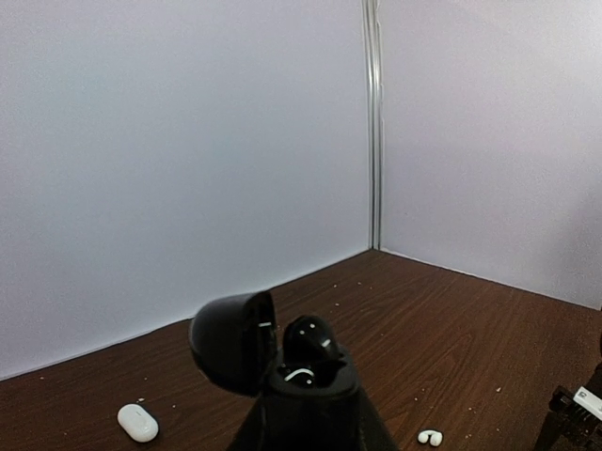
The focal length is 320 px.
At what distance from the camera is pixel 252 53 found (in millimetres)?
610

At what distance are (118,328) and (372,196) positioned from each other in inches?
30.75

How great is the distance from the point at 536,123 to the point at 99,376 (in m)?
1.000

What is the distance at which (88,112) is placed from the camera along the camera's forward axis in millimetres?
426

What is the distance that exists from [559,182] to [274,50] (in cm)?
71.9

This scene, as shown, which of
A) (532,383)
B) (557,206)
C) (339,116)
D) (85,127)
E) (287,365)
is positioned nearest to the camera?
(287,365)

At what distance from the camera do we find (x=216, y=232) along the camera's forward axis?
637 millimetres

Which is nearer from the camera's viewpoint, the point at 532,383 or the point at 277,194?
the point at 532,383

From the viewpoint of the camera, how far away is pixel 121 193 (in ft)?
1.619

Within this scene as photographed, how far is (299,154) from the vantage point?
0.748 meters

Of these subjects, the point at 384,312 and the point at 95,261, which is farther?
the point at 384,312

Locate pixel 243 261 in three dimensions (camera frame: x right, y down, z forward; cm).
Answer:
(-14.7, 5.9, 68.9)

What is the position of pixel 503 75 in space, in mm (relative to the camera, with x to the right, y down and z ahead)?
(465, -382, 594)

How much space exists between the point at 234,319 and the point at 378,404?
1.253ft

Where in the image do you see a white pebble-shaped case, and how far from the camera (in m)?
(138, 422), 0.302 m

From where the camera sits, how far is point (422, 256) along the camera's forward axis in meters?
0.890

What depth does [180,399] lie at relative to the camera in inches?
14.80

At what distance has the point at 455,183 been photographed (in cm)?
76.7
